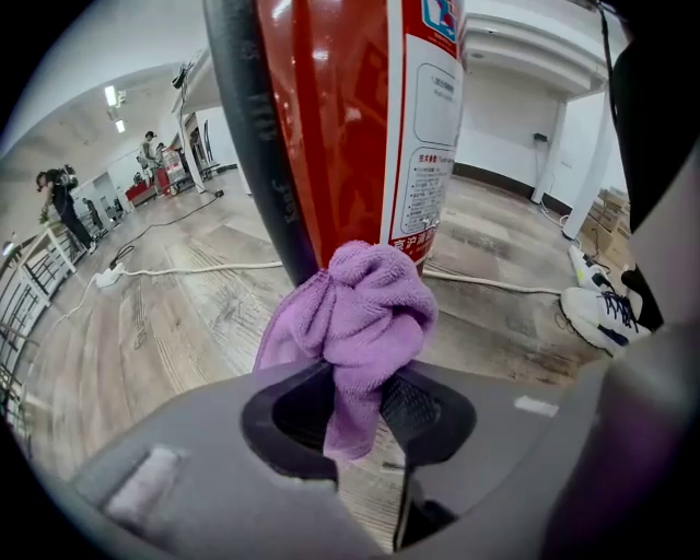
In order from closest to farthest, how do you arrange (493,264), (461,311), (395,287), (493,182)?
(395,287) < (461,311) < (493,264) < (493,182)

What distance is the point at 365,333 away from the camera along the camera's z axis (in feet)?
0.274

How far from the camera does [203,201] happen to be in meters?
0.681

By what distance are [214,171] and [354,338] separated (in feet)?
10.248

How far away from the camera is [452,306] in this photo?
207 millimetres

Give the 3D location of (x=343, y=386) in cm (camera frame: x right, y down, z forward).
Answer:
(-0.5, 5.8, 7.9)

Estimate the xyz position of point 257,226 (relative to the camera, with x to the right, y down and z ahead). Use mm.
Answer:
(-237, -128, 373)

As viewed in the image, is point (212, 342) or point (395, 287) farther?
point (212, 342)

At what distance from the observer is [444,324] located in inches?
7.46

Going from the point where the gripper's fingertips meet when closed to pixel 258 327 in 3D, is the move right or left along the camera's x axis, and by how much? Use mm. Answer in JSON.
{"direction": "left", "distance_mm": 121}

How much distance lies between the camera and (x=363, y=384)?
0.076 metres

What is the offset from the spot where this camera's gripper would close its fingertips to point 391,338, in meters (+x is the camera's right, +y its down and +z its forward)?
(0.012, -0.022, -0.028)

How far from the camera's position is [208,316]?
19.0 cm

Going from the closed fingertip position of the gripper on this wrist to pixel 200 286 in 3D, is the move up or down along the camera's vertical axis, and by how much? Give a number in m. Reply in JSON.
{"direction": "up", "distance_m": 0.039}

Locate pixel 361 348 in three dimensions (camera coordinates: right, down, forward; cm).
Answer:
(0.5, 3.6, 8.2)

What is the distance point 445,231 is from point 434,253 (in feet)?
0.344

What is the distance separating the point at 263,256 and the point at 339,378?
27.1 cm

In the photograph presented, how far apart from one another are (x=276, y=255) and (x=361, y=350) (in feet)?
0.847

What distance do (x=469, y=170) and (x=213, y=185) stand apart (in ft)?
6.498

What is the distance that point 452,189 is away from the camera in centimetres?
61.0

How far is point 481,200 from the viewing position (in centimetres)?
54.0

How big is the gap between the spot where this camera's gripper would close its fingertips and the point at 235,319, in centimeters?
17.9

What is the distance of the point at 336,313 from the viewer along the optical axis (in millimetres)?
89

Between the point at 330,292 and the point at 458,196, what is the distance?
711 millimetres

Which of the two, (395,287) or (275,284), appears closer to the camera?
(395,287)

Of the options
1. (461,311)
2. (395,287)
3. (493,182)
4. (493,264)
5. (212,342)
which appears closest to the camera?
(395,287)

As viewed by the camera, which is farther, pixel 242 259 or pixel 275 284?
pixel 242 259
